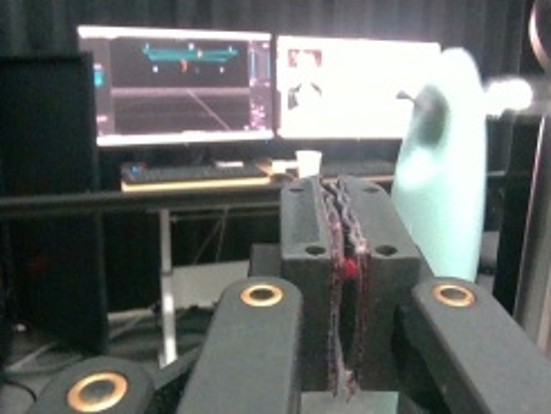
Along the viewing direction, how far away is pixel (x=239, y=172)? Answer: About 59.7 inches
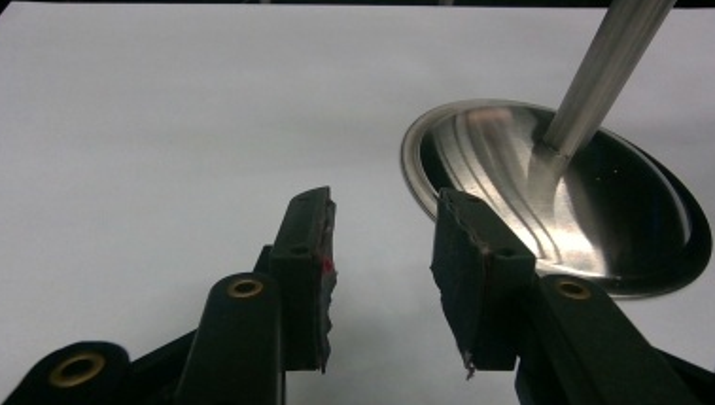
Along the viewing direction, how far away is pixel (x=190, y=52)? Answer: About 10.7 inches
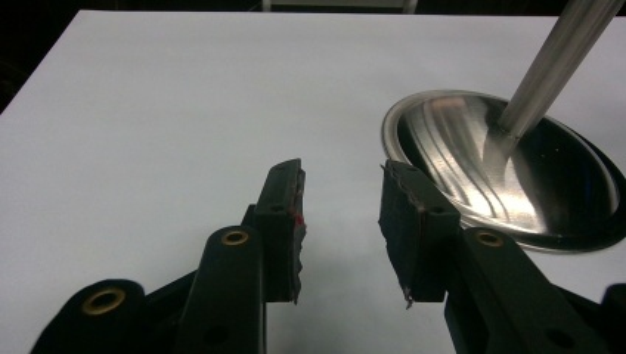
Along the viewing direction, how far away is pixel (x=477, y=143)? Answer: About 7.9 inches
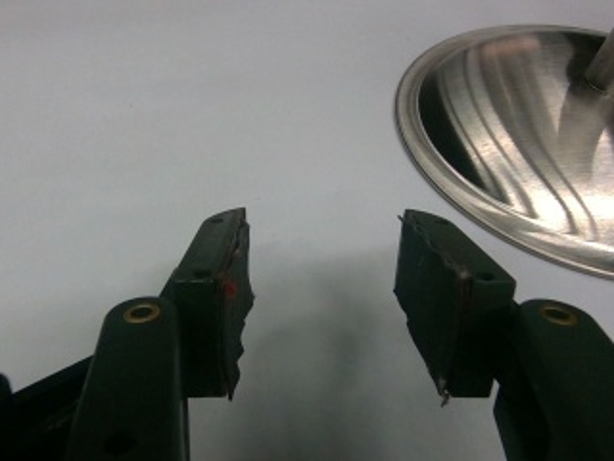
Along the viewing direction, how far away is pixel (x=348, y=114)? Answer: About 7.0 inches
